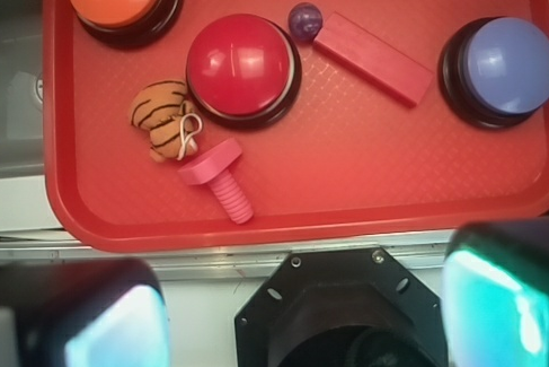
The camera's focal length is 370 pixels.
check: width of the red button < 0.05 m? no
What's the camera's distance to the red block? 0.276 m
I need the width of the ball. 0.024 m
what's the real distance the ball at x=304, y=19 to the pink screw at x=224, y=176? 0.126 m
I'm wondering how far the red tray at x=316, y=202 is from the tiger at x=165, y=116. 0.126 m
